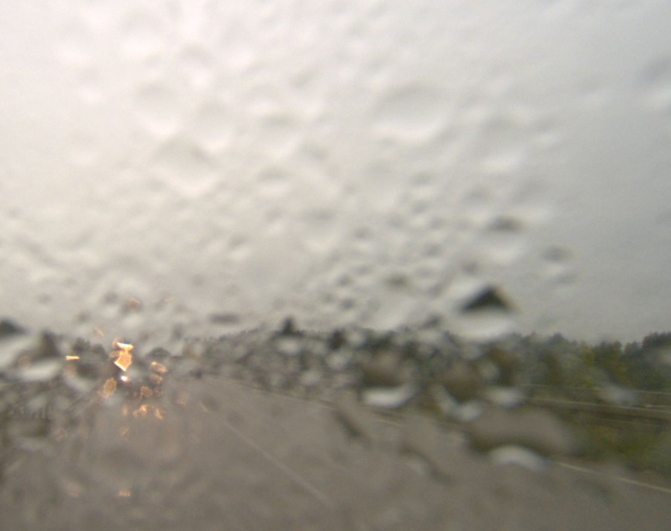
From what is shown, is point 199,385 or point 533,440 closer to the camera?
point 533,440

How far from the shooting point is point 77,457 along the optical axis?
845 centimetres

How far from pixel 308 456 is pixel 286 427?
3.88 metres

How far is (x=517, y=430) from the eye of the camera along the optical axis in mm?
10800

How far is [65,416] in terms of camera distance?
13.9 m

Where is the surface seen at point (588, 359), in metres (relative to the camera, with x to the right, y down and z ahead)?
(6.60, 2.75, 18.82)

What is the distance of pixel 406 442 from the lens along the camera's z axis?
1103 cm

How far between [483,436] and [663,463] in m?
3.90

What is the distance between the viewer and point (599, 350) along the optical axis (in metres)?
18.9

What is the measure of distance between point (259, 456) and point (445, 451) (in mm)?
3168

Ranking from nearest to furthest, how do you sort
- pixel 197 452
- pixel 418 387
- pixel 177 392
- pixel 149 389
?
pixel 197 452, pixel 418 387, pixel 149 389, pixel 177 392

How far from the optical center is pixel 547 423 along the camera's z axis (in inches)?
421

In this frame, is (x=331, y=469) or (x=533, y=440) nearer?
(x=331, y=469)

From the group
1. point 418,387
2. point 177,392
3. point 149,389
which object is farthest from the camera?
point 177,392

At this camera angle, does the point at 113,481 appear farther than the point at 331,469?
No

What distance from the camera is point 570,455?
31.5 feet

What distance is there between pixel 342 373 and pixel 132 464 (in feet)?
50.4

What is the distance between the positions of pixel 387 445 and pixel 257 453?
2.47 m

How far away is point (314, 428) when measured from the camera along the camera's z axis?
1278cm

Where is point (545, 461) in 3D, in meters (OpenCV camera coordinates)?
(2.95, 2.94, 9.58)

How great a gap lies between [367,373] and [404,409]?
474cm

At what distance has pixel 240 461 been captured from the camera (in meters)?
8.69

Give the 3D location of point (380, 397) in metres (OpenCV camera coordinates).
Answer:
(1.12, 3.61, 16.66)
